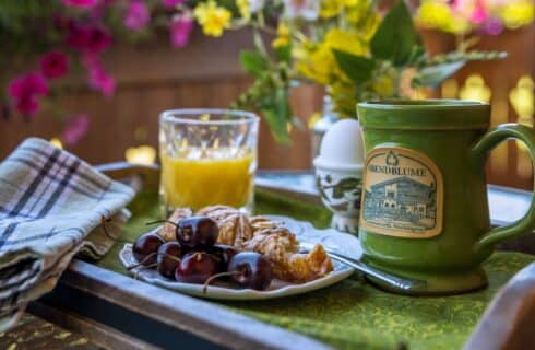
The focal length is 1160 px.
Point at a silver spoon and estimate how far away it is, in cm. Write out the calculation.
Position in the image: (373, 272)
Edge pixels: (300, 243), (424, 290)
Apparent size = sqrt((424 - 300)^2 + (290 - 243)^2) = 133 px
Actual size: about 9.3 cm
Depth = focal length * actual size / apparent size = 1160 * 9.3 / 133 = 81.1 cm
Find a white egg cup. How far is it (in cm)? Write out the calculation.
Position in the image: (342, 173)
Edge pixels: (341, 120), (342, 230)
Apparent size = sqrt((342 - 341)^2 + (230 - 120)^2) = 110 px
Actual size: about 9.2 cm
Depth = focal length * actual size / apparent size = 1160 * 9.2 / 110 = 97.0 cm
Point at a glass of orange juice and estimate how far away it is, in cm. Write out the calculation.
Position in the image: (207, 158)
Edge pixels: (187, 206), (228, 111)
Apparent size = sqrt((228 - 187)^2 + (206 - 111)^2) = 103 px
Actual size: about 9.9 cm
Depth = focal length * actual size / apparent size = 1160 * 9.9 / 103 = 111.5 cm
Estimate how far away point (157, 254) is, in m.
0.83
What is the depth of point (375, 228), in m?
0.83
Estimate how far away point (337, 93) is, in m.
1.10
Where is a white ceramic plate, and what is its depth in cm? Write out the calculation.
Position in the image: (276, 286)
Edge pixels: (134, 275), (361, 251)
Apparent size = sqrt((361 - 134)^2 + (275 - 251)^2) = 228 px
Actual size: about 17.1 cm
Depth = focal length * actual size / apparent size = 1160 * 17.1 / 228 = 87.0 cm
